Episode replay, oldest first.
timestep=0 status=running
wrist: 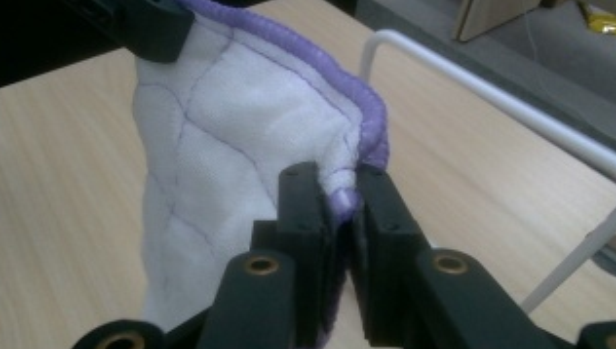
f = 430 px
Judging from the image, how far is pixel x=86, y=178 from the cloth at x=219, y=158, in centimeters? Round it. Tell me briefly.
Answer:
Roughly 34 centimeters in a straight line.
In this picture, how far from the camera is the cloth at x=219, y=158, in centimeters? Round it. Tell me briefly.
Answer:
Roughly 12 centimeters from the viewpoint.
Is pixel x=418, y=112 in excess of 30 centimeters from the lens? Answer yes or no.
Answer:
Yes
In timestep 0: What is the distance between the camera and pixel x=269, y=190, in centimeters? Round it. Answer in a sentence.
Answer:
I'd say 11 centimeters.
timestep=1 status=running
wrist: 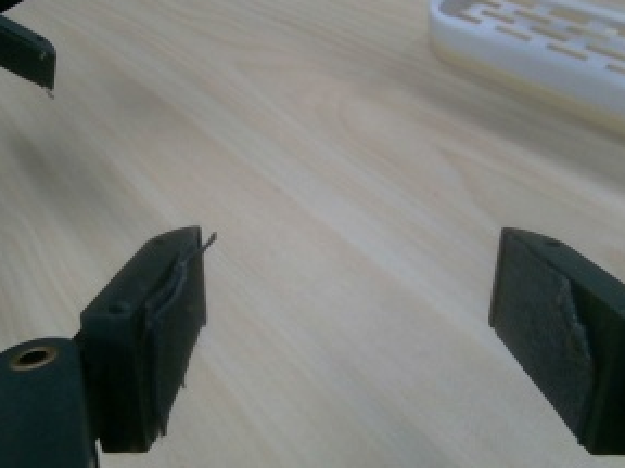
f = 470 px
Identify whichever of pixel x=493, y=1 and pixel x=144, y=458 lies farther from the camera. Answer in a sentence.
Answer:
Pixel x=493, y=1 is farther.
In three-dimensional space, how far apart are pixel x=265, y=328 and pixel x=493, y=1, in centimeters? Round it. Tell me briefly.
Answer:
Best guess: 23 centimeters.
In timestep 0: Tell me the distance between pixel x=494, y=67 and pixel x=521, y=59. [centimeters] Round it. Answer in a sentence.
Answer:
The distance is about 15 centimeters.
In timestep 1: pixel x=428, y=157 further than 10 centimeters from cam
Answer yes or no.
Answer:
Yes
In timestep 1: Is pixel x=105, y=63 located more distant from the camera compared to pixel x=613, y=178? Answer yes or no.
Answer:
Yes
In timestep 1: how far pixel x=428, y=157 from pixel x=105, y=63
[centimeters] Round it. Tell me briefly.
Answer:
Looks like 26 centimeters.
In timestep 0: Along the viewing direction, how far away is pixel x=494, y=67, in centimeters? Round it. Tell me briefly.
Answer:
Approximately 168 centimeters.
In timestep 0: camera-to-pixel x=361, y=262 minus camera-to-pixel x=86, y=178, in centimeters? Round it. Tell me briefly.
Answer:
Looks like -32 centimeters.
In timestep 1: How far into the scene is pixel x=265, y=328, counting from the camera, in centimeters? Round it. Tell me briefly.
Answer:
Depth: 20 centimeters.
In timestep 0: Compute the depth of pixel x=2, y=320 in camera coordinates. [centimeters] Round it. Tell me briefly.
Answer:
Somewhere near 31 centimeters.
